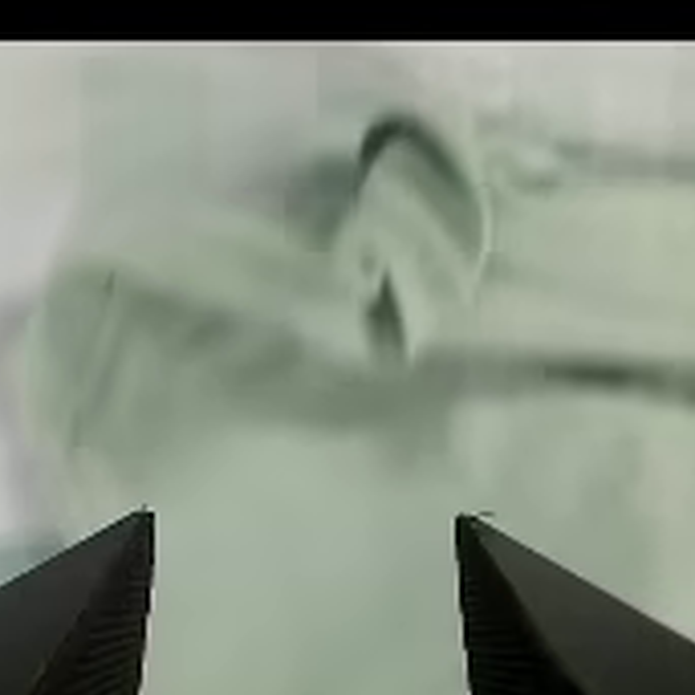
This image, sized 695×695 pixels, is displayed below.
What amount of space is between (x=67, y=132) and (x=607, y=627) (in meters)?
0.240

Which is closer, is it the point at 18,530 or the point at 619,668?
the point at 619,668

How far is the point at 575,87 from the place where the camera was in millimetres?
366

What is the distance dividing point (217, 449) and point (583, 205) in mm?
167

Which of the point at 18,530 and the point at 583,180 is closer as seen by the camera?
the point at 18,530

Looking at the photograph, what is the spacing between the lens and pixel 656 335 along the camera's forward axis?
0.396m

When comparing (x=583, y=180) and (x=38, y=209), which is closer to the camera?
(x=38, y=209)

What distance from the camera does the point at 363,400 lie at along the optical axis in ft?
1.102

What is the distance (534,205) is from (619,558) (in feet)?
0.492

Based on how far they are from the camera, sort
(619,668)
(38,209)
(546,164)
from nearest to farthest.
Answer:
(619,668) < (38,209) < (546,164)

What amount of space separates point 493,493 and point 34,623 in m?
0.298

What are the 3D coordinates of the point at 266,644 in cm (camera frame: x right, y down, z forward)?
(-2.7, 10.0, 32.5)

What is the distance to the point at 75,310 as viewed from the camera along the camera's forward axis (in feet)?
0.939

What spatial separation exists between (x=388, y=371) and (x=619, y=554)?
137 millimetres

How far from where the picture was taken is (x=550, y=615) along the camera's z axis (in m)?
0.086

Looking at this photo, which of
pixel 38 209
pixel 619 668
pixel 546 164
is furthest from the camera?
pixel 546 164

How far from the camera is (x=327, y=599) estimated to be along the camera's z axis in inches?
13.20

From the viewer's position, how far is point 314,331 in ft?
1.063

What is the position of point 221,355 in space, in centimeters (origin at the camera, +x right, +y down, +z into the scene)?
(-4.0, 0.3, 30.9)

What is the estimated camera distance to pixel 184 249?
0.986 ft

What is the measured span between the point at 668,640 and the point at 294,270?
247 mm

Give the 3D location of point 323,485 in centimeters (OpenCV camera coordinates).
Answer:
(-0.8, 4.7, 33.1)

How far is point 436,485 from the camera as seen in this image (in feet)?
1.161
